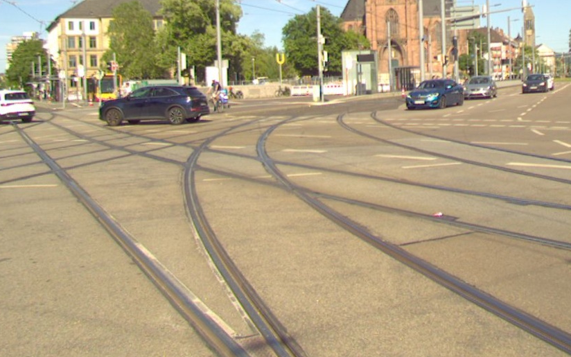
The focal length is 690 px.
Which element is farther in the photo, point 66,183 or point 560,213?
point 66,183

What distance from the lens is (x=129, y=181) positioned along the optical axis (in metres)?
12.5

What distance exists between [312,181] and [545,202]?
4.11 meters

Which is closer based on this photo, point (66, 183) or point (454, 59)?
point (66, 183)

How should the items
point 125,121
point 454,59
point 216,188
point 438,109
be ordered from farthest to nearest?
point 454,59 > point 438,109 > point 125,121 > point 216,188

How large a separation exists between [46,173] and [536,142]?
429 inches

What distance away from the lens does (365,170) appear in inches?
490

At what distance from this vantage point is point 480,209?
8331 millimetres

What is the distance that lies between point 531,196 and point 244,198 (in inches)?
156

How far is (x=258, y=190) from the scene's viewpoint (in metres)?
10.7

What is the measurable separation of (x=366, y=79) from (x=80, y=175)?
176 feet

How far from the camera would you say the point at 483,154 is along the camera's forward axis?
14.5 m

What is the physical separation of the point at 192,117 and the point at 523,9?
25.7m

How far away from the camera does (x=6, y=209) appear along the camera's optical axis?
10352mm

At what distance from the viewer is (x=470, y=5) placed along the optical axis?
4449cm

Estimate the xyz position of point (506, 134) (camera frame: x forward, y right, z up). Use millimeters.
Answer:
(18907, 6215, 1172)

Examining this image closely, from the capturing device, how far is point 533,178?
10575 mm

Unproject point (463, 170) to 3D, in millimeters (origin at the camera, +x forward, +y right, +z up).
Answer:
(12103, 3165, 134)

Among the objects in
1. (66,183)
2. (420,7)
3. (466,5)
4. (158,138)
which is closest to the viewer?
(66,183)

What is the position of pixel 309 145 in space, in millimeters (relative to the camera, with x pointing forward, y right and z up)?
(18141, 664, 830)

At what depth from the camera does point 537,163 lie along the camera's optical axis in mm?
12462

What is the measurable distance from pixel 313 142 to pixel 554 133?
21.8ft

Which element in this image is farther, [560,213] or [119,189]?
[119,189]
